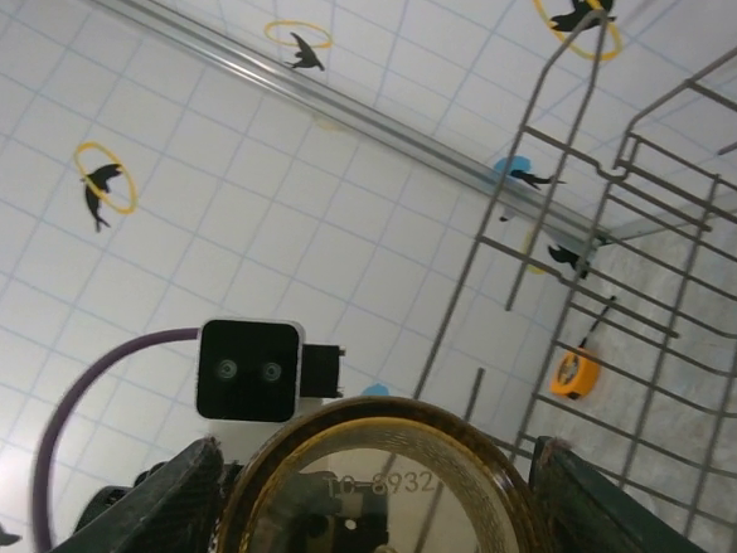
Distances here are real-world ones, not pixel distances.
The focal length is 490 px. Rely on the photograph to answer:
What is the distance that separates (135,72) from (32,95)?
0.14 m

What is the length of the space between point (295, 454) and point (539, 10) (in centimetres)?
43.9

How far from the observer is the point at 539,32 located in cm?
43.2

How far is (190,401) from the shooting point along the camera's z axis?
66.3 cm

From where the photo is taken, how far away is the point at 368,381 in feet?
2.29

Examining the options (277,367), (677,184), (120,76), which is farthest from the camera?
(120,76)

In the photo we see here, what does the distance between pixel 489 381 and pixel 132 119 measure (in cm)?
63.0

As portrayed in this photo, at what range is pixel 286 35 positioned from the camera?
615mm

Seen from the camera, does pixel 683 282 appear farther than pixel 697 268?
No

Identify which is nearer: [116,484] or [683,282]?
[683,282]

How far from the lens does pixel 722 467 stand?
14.20 inches

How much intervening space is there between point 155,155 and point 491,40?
472 mm

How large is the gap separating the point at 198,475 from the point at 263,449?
12mm

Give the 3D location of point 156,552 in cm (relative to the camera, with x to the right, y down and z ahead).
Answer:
(-2.5, 3.2, 5.6)

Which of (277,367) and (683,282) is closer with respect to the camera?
(277,367)

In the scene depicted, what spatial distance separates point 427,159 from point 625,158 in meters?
0.26

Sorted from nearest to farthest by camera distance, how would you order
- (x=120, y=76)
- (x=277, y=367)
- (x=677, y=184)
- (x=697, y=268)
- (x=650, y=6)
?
(x=277, y=367), (x=650, y=6), (x=697, y=268), (x=677, y=184), (x=120, y=76)

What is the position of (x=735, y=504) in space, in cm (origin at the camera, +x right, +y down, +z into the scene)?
(25.5, 15.9, 33.8)

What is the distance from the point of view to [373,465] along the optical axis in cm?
8.9

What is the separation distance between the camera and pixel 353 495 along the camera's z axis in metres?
0.09

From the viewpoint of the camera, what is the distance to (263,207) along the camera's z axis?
27.60 inches

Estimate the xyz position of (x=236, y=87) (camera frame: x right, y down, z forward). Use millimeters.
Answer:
(-190, -271, 708)

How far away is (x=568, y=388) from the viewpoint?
56.7 centimetres
